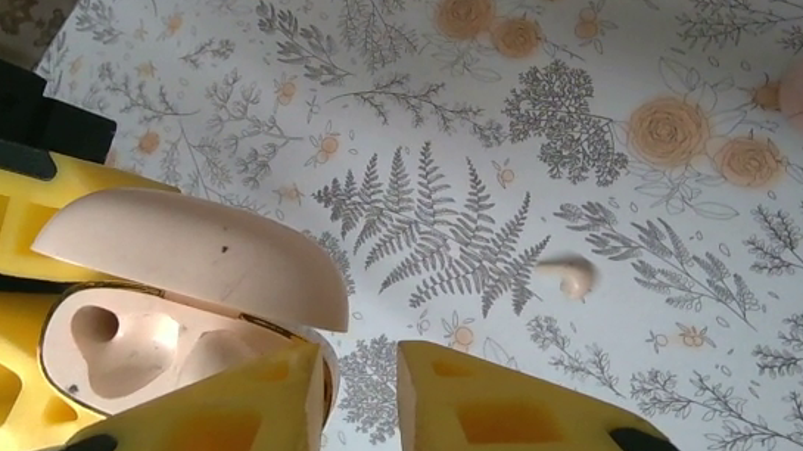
The lateral shift required before the jaws line up with the lid at (211, 252) is 2.2 cm to the left.
In the wrist view, the vertical jog that puts the tool tip in line with the lid at (211, 252) is 2.2 cm up.
